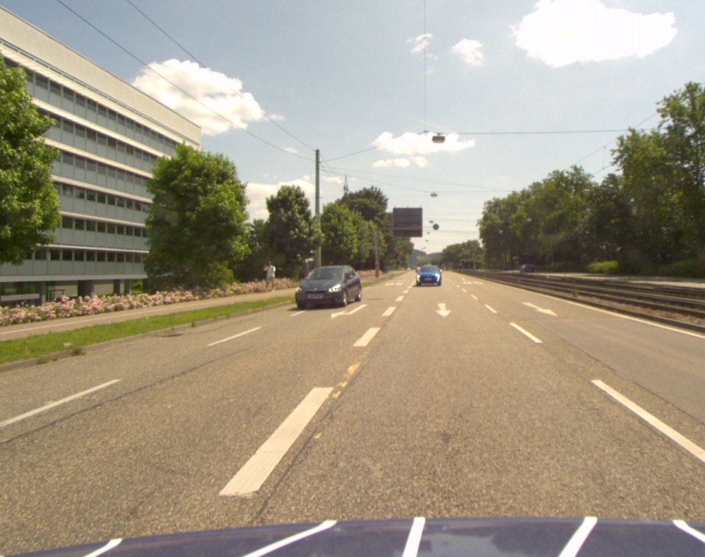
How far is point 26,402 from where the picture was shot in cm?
744

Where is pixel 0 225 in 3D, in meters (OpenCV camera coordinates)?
(-9.50, -1.49, 15.44)

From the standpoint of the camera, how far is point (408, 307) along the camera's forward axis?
18.6 meters

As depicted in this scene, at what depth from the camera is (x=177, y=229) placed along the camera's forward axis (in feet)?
82.5

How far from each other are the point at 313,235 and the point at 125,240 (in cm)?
3813

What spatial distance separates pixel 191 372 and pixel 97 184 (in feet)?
199

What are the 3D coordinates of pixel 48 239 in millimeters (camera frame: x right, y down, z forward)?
(-9000, -1207, 16816)

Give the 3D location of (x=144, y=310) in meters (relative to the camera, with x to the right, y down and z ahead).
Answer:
(-7.72, 1.18, 20.76)

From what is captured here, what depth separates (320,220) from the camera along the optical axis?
44624mm

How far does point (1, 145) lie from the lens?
15.0 metres

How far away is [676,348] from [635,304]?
814cm

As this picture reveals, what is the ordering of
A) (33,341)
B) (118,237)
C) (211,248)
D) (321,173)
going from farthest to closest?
(118,237), (321,173), (211,248), (33,341)

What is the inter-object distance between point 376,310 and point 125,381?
34.6ft

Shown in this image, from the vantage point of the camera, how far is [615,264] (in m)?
59.8

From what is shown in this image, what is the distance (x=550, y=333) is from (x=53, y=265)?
5630 centimetres

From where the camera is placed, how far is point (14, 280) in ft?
168

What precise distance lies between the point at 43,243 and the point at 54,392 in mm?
10591

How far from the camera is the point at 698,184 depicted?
38787mm

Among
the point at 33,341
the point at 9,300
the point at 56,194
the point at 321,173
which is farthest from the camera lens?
the point at 9,300

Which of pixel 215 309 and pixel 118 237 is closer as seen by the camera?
pixel 215 309

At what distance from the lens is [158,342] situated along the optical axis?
12.8 metres

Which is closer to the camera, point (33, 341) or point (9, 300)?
point (33, 341)

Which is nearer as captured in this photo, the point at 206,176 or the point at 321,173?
the point at 206,176
